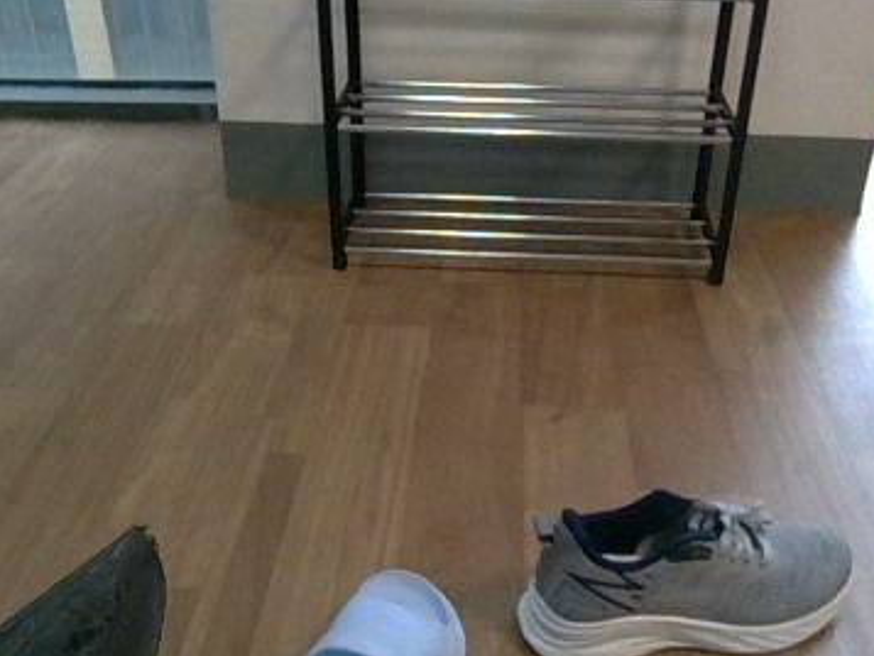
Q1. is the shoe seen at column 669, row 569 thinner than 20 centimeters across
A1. Yes.

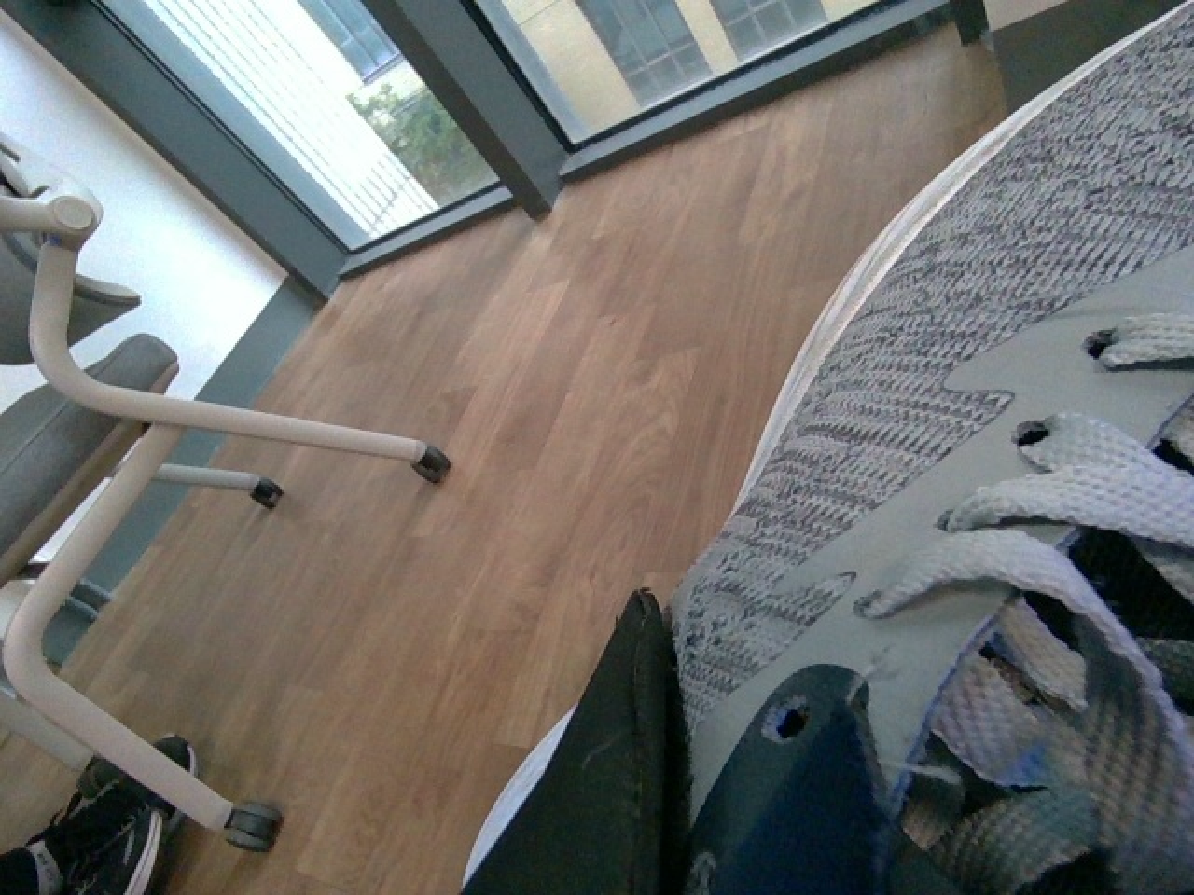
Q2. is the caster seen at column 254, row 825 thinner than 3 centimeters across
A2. No.

